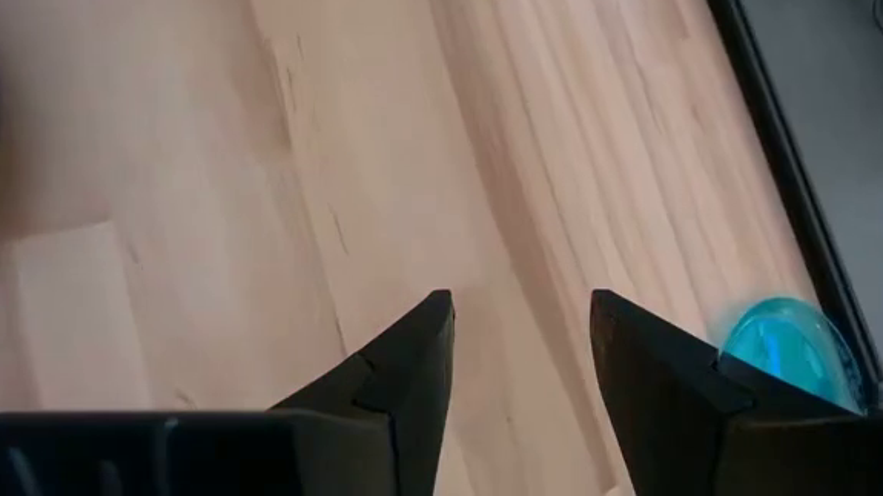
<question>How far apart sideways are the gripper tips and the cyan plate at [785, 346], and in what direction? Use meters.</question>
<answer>Right 0.240 m.</answer>
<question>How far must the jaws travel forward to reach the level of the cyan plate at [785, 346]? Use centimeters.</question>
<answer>About 24.9 cm.</answer>
